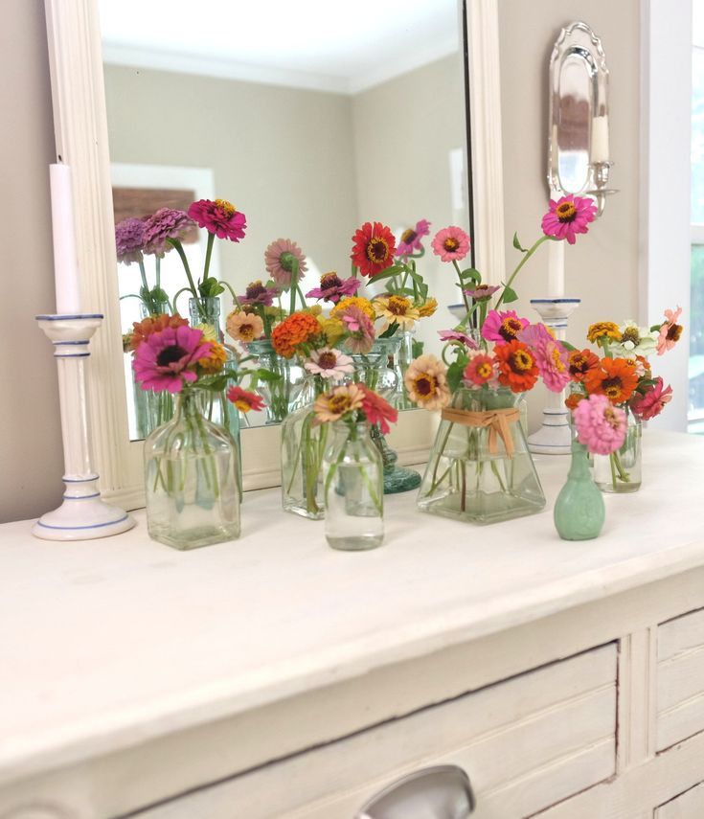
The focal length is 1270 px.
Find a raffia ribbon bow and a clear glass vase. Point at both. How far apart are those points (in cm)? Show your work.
Raffia ribbon bow: pixel (489, 421), depth: about 113.1 cm
Clear glass vase: pixel (191, 479), depth: about 108.7 cm
Difference in the image plane: about 26.6 cm
Depth difference = 113.1 - 108.7 = 4.4 cm
Distance = sqrt(difference in the image plane^2 + depth difference^2) = sqrt(26.6^2 + 4.4^2) = 27.0 cm
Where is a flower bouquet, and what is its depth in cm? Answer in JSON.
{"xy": [624, 388], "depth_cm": 116.0}
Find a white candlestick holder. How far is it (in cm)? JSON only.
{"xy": [76, 440], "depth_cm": 113.6}
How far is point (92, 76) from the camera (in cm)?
116.7
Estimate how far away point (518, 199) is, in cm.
153.2
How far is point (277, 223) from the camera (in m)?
1.290
